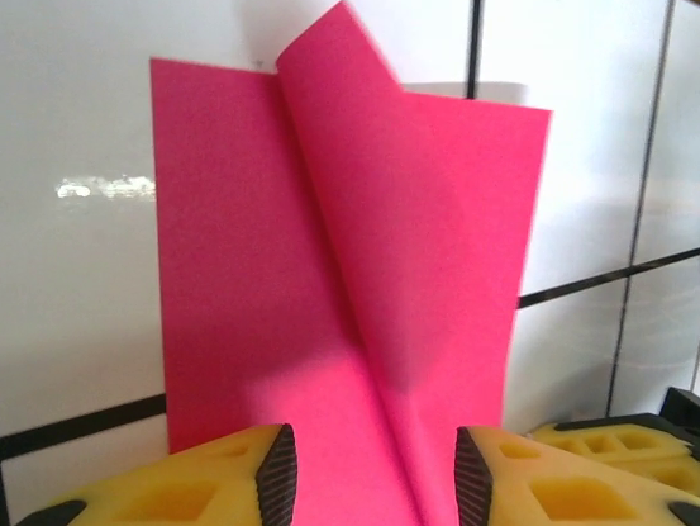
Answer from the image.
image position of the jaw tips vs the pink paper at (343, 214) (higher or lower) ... lower
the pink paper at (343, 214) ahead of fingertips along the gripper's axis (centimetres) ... 2.0
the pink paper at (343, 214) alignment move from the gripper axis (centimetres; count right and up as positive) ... -0.6, 3.9
